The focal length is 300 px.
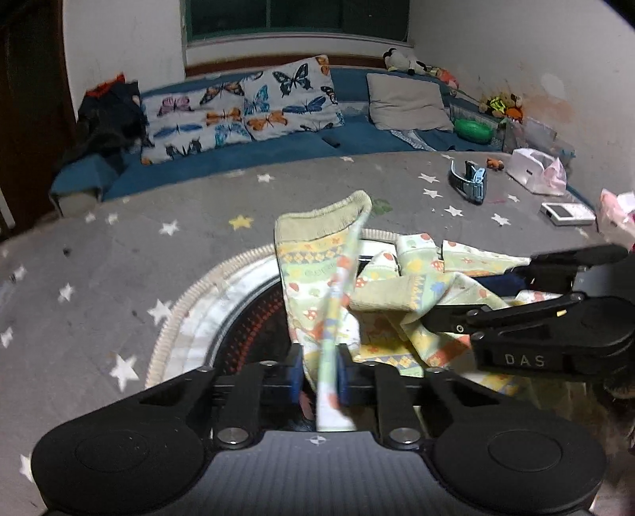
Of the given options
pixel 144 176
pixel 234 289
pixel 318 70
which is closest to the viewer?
pixel 234 289

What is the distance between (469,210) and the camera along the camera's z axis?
1.121 feet

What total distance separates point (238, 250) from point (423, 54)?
297.2cm

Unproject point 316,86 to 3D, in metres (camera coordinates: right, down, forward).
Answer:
(-0.016, -1.156, 1.493)

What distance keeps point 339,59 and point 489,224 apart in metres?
2.145

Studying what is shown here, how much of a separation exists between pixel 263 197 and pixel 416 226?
18.1 cm

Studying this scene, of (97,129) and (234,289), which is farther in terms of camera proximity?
(97,129)

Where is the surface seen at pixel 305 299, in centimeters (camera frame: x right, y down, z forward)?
(-1.0, 1.5, 22.5)

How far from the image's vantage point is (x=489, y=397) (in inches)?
2.83

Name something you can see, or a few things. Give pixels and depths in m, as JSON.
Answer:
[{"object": "round woven mat", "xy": [187, 314], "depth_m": 0.216}, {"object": "ribbed cuff", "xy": [324, 216], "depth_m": 0.291}, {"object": "grey star-print tabletop", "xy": [119, 246], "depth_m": 0.273}]

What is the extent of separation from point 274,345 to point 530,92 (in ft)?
7.329

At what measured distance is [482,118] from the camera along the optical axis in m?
1.578

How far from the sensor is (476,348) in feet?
0.439

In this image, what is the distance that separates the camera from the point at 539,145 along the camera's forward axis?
123.0 centimetres

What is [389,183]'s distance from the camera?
0.376 meters

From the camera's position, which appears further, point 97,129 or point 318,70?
point 318,70

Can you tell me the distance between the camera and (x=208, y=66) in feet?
4.956

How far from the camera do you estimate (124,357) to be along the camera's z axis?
0.595 feet
